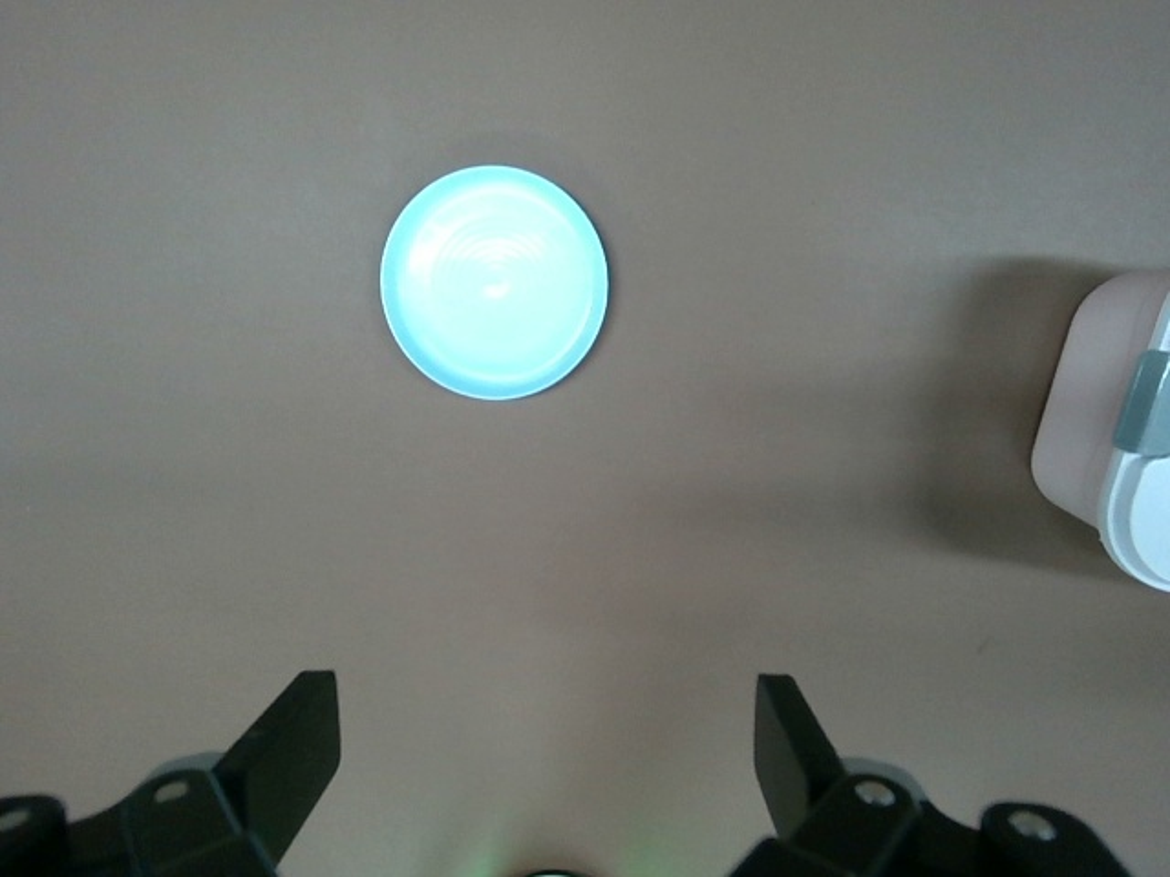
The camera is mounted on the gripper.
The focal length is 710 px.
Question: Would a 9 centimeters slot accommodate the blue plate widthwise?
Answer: no

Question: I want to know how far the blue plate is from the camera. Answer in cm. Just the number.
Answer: 58.0

